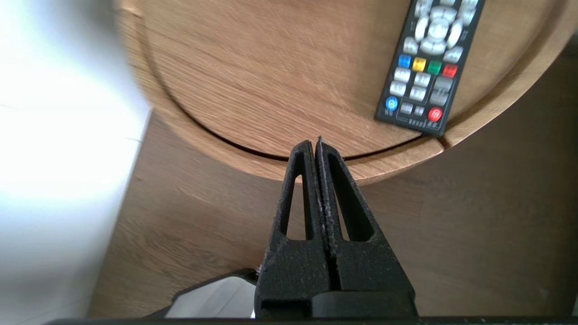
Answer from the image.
Q: Does the surface at <222, 209> or the surface at <428, 108> sit farther from the camera?
A: The surface at <222, 209>.
Q: Please report the distance between the lens and the surface at <385, 135>. Measure in cm.
A: About 24.9cm.
Q: Find the real distance, not the image one, between the surface at <36, 88> and the surface at <385, 135>. Measure in cm.
A: About 73.0cm.
Q: How far is the surface at <531, 226> from me, looking through this camera, in cm?
A: About 65.3cm.
Q: depth from camera for the surface at <471, 180>
Measure in cm.
A: About 70.0cm.
Q: In this image, is the surface at <36, 88> over 47cm away from the camera? (Y/N)
A: Y.
Q: Would you say the surface at <473, 233> sits under 200cm away from the camera? (Y/N)
A: Y.
